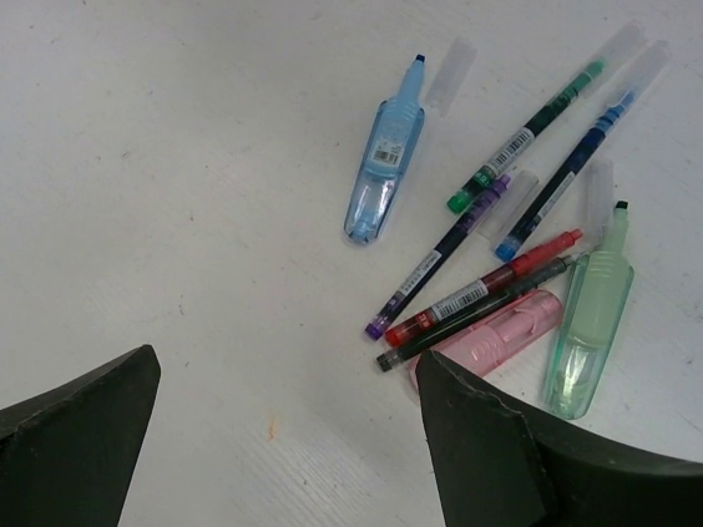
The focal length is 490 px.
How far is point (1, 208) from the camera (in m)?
0.33
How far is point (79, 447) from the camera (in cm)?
10.0
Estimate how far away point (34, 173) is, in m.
0.33
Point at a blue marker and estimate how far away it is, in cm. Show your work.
Location: (399, 117)
Edges: (358, 242), (421, 54)
Apparent size = sqrt((421 - 358)**2 + (242 - 54)**2) = 198 px
Physical size ~ 11.8 cm
Depth = focal length * physical size / apparent size = 490 * 11.8 / 198 = 29.2 cm
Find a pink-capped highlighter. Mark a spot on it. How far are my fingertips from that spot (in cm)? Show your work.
Where the fingertips would meet: pixel (286, 360), depth ~ 14.9 cm
Pink-capped highlighter: pixel (501, 335), depth ~ 24.8 cm
Forward = object depth - fingertip depth = 24.8 - 14.9 = 9.9 cm
Right of the fingertips ~ 10.6 cm
Down from the fingertips ~ -0.2 cm
Straight-line distance = sqrt(forward**2 + right**2 + down**2) = sqrt(9.9**2 + 10.6**2 + (-0.2)**2) = 14.5 cm
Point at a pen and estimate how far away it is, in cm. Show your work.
Location: (449, 243)
Edges: (369, 336), (507, 176)
Apparent size = sqrt((507 - 369)**2 + (336 - 176)**2) = 211 px
Physical size ~ 11.6 cm
Depth = focal length * physical size / apparent size = 490 * 11.6 / 211 = 26.9 cm
